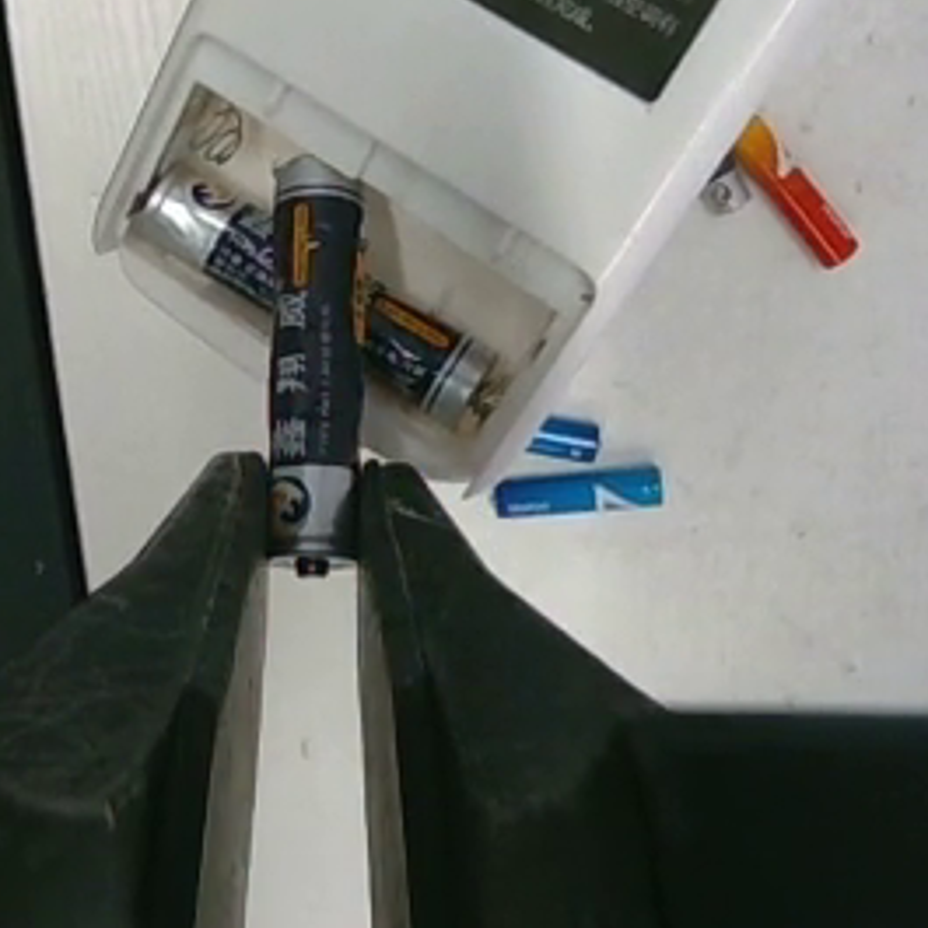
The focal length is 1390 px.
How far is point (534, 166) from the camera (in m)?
0.13
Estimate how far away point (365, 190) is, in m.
0.14
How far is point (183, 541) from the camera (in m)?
0.12
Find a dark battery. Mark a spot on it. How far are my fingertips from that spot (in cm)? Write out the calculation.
Where the fingertips would meet: pixel (308, 491), depth ≈ 14.9 cm
Dark battery: pixel (316, 390), depth ≈ 14.3 cm
Ahead = object depth − fingertip depth = 14.3 − 14.9 = -0.6 cm
Right of the fingertips ≈ 0.1 cm
Down from the fingertips ≈ -1.1 cm
Total distance = √(ahead² + right² + down²) = √((-0.6)² + 0.1² + (-1.1)²) = 1.3 cm
